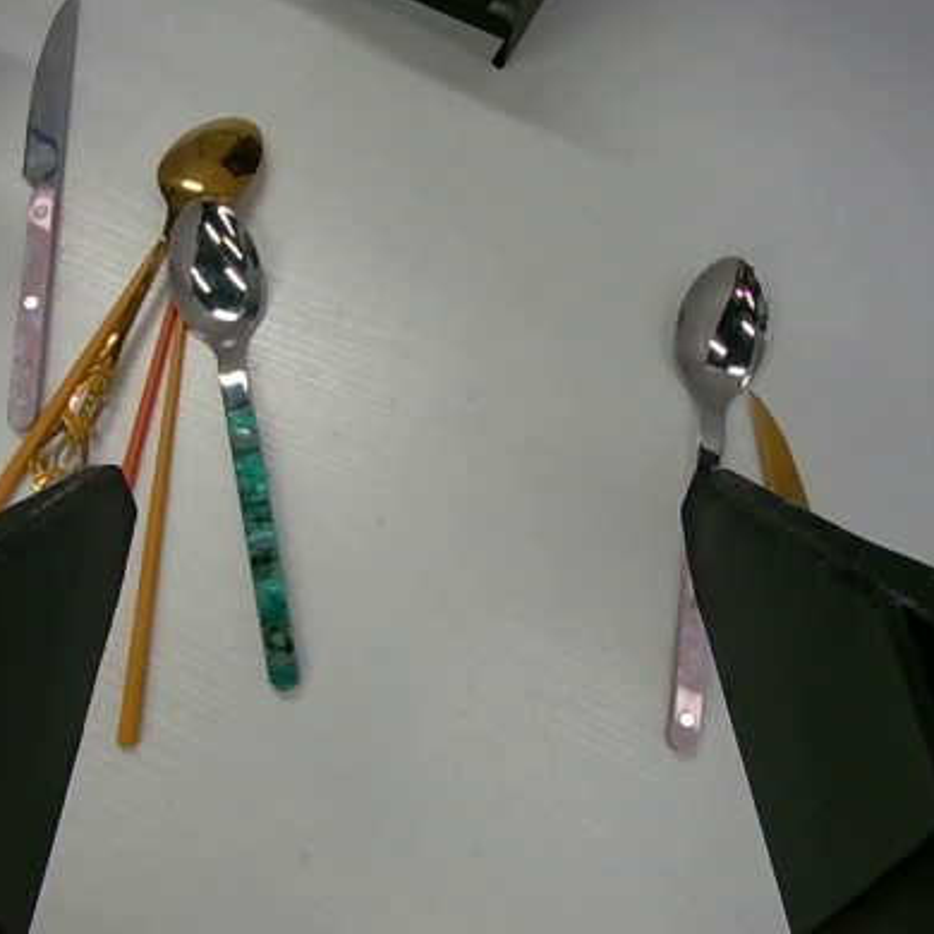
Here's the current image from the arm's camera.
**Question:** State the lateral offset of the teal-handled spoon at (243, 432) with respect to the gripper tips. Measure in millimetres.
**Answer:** 68 millimeters to the left

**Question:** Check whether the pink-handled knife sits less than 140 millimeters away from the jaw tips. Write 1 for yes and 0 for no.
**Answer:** 0

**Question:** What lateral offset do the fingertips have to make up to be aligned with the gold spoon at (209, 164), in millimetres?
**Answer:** 92 millimeters to the left

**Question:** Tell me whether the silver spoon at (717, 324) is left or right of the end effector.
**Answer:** Right

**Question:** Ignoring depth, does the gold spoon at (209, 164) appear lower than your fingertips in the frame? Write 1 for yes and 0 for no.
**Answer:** 0

